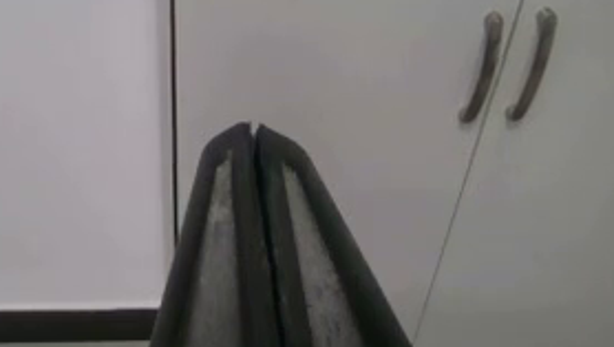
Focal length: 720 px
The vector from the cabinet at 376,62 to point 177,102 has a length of 14.6 centimeters.
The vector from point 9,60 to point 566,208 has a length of 59.4 centimeters.
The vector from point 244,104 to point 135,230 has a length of 51.3 centimeters.
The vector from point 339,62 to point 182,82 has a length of 11.3 centimeters.
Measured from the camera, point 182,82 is 50.8 centimeters away.
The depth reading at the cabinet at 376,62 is 53.9 centimeters.
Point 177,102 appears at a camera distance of 51.2 centimeters.
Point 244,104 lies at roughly 53.4 centimeters from the camera.
